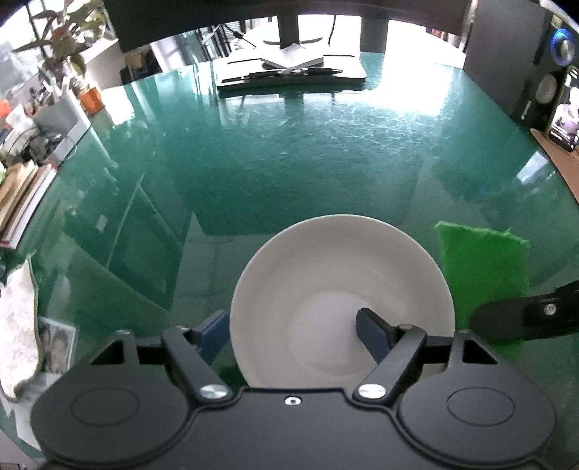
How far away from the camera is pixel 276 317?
127mm

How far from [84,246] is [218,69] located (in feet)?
1.236

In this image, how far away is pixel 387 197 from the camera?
0.724ft

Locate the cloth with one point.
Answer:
[483, 268]

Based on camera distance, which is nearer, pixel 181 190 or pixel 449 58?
pixel 181 190

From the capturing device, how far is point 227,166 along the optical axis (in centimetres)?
25.1

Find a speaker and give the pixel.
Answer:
[550,83]

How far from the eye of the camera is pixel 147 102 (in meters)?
0.357

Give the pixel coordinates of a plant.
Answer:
(62, 43)

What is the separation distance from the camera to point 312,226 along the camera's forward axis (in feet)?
0.461

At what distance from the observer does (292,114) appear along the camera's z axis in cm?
29.2

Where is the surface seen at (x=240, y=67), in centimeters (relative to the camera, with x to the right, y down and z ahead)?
(-8.7, -29.8, 35.9)

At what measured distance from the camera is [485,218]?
205 millimetres

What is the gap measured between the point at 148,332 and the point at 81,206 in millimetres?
200

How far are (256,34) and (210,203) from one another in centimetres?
77.9

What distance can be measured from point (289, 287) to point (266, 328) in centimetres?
2.4

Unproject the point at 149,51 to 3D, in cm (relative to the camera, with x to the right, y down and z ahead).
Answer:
(-99.5, -137.0, 126.3)

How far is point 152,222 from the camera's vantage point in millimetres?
223

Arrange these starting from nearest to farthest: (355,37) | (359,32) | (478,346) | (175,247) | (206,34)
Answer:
(478,346), (175,247), (359,32), (355,37), (206,34)

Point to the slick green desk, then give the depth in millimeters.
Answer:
(290, 174), 240 millimeters

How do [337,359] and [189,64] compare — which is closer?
[337,359]

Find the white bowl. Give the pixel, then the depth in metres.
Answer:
(337,268), 0.144 metres
